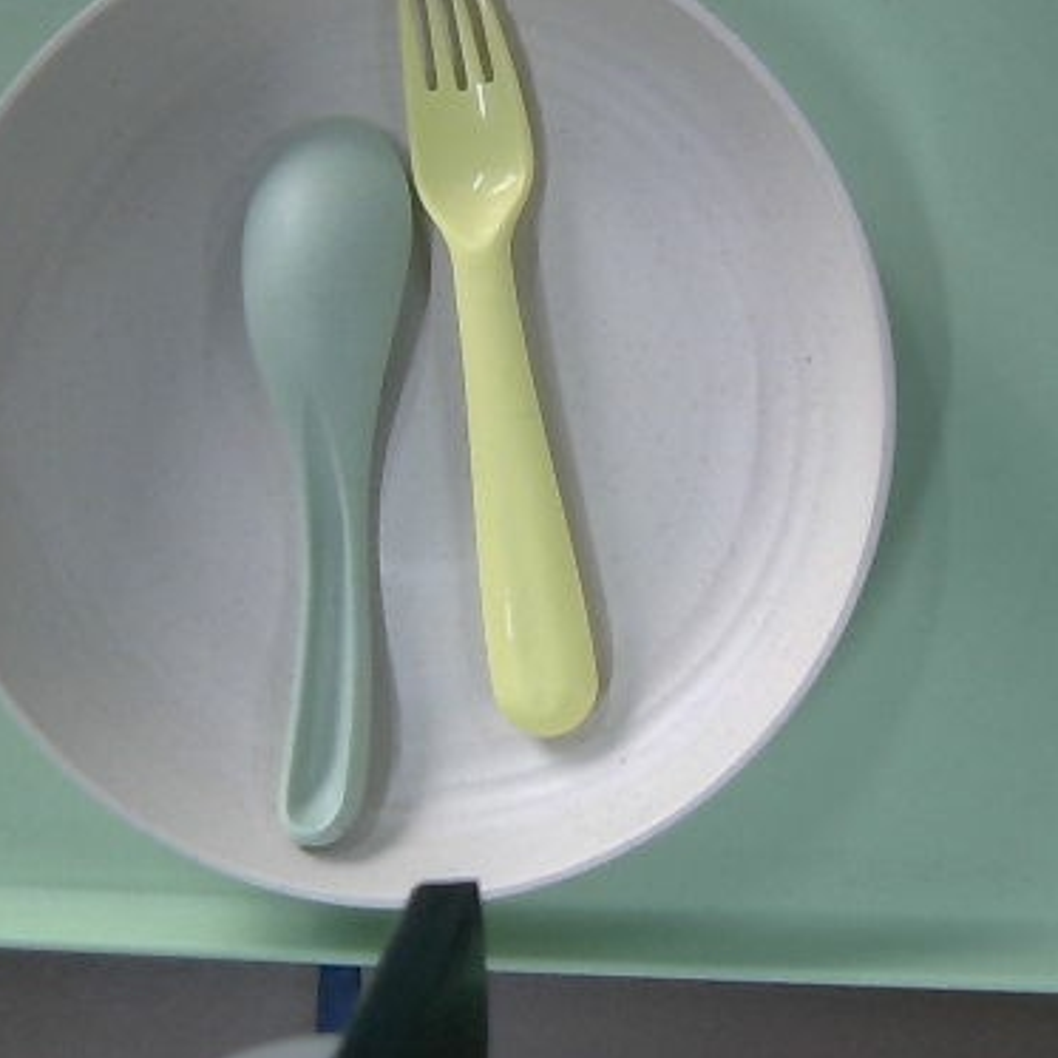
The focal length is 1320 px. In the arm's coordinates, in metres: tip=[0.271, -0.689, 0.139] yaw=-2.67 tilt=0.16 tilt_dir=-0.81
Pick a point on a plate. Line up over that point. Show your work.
Plate: pixel (103, 477)
Going straight down, the gripper lands at: (792, 751)
Offset right in the picture ≈ -0.145 m
Offset up in the picture ≈ 0.062 m
Picture right, in the arm's axes = (cos(yaw), sin(yaw)) = (cos(-2.67), sin(-2.67)) = (-0.891, -0.454)
Picture up, in the arm's axes = (-sin(yaw), cos(yaw)) = (0.454, -0.891)
Move = offset right * picture right + offset up * picture up = -0.145 * (-0.891, -0.454) + 0.062 * (0.454, -0.891) = (0.157, 0.011) m
New position = tip + move = (0.271, -0.689) + (0.157, 0.011) = (0.428, -0.678) m
Distance to move = sqrt(0.157^2 + 0.011^2) = 0.157 m
Lined up before moving (within 0.02 m)? 0.157 >= 0.02, so no
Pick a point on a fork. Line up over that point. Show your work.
Fork: pixel (460, 80)
Going straight down, the gripper lands at: (792, 751)
Offset right in the picture ≈ -0.065 m
Offset up in the picture ≈ 0.142 m
Picture right, in the arm's axes = (cos(yaw), sin(yaw)) = (cos(-2.67), sin(-2.67)) = (-0.891, -0.454)
Picture up, in the arm's axes = (-sin(yaw), cos(yaw)) = (0.454, -0.891)
Move = offset right * picture right + offset up * picture up = -0.065 * (-0.891, -0.454) + 0.142 * (0.454, -0.891) = (0.122, -0.097) m
New position = tip + move = (0.271, -0.689) + (0.122, -0.097) = (0.393, -0.786) m
Distance to move = sqrt(0.122^2 + (-0.097)^2) = 0.156 m
Lined up before moving (within 0.02 m)? 0.156 >= 0.02, so no
